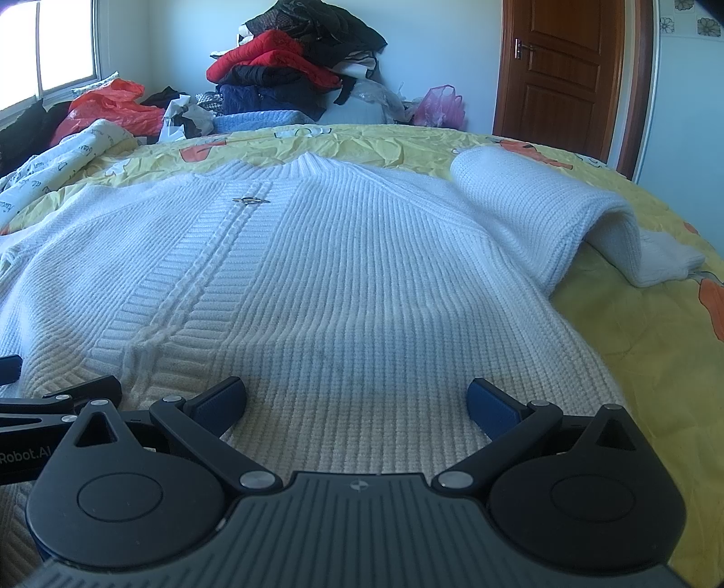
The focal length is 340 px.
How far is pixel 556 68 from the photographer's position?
1.47 m

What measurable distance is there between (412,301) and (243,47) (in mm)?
1733

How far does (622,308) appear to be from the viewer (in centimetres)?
18.6

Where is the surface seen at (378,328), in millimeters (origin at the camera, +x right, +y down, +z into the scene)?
(10, 12, 167)

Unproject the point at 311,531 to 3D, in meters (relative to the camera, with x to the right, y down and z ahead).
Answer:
(-0.007, 0.035, 0.044)

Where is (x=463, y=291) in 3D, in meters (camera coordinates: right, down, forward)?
(0.061, -0.008, 0.191)

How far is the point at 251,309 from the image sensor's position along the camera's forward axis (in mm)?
180

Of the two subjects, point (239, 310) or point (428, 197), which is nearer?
point (239, 310)

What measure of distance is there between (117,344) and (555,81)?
2.41 metres

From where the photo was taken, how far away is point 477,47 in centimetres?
153.5

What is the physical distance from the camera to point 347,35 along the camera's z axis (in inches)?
57.02

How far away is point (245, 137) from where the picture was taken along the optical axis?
53.9cm

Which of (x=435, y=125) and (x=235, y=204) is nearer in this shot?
(x=235, y=204)

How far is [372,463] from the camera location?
4.54 inches

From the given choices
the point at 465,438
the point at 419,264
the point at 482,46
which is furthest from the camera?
the point at 482,46

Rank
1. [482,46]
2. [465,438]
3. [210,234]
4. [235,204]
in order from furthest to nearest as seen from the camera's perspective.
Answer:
[482,46] > [235,204] > [210,234] > [465,438]

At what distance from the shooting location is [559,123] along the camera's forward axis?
66.47 inches

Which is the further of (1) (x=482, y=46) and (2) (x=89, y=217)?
(1) (x=482, y=46)

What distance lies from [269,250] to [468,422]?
0.17 metres

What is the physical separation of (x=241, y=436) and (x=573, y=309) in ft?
0.66

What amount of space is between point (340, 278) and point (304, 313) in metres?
0.04

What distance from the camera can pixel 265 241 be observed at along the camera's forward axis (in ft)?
0.78

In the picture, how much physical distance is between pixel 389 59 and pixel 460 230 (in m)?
2.07
